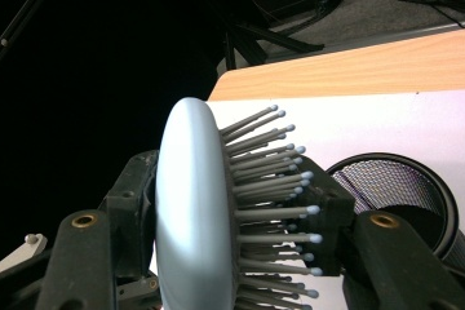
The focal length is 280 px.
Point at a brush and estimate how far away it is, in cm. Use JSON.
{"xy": [234, 184], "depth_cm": 9.0}
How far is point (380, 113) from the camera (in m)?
0.318
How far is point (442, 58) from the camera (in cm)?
31.9
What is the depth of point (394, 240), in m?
0.062
